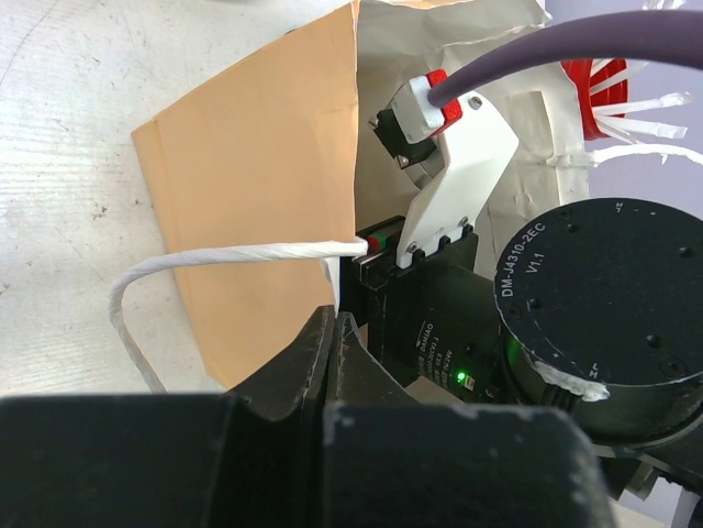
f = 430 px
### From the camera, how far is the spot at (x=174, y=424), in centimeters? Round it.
3 centimeters

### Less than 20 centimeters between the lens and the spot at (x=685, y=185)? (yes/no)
no

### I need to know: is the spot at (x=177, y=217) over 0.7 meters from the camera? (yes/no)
no

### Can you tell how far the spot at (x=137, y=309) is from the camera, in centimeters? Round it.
34 centimeters

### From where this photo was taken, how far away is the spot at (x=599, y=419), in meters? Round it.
0.13 meters

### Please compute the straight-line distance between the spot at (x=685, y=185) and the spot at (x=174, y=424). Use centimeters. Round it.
74 centimeters

